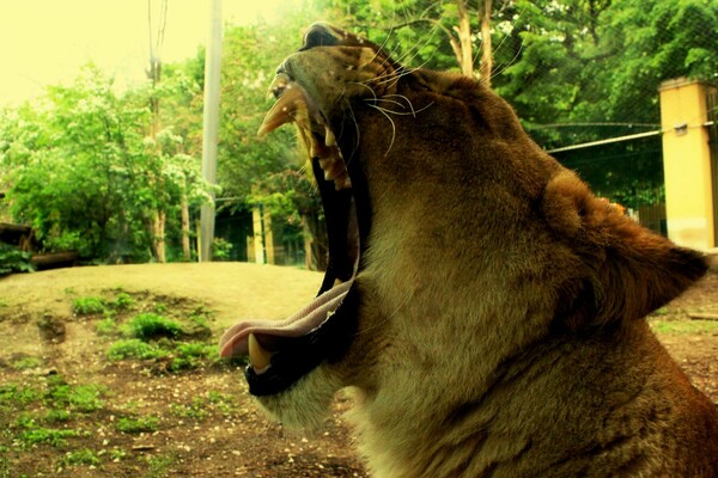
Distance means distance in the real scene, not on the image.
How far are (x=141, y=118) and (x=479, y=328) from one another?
415 cm

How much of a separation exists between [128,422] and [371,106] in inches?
86.0

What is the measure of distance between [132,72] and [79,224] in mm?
1187

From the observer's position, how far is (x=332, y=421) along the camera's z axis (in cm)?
346

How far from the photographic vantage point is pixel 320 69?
1521mm

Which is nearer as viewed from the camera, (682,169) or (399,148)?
(399,148)

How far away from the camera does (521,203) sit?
4.61 ft

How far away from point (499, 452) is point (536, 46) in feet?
10.7

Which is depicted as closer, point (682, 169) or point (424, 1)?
point (424, 1)

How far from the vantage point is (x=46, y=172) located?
3.89 metres

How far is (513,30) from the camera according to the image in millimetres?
3416

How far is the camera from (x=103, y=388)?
333cm

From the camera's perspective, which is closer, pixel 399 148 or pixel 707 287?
pixel 399 148

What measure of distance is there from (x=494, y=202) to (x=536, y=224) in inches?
3.7

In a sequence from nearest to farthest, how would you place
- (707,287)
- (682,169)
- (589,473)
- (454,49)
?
(589,473) → (707,287) → (454,49) → (682,169)

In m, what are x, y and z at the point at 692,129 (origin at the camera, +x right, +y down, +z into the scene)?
(1.94, -0.64, 4.03)

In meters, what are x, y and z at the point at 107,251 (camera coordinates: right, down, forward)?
(-1.71, 0.09, 4.71)

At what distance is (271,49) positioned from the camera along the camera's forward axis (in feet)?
15.8

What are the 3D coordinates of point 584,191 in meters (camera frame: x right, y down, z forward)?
(0.46, -0.10, 1.41)

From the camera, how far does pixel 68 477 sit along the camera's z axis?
256 centimetres

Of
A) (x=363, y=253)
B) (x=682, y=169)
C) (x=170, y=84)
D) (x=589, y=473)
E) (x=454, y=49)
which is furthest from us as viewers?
(x=170, y=84)

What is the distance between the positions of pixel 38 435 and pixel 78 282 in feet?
5.09

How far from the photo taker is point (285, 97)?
5.38 feet
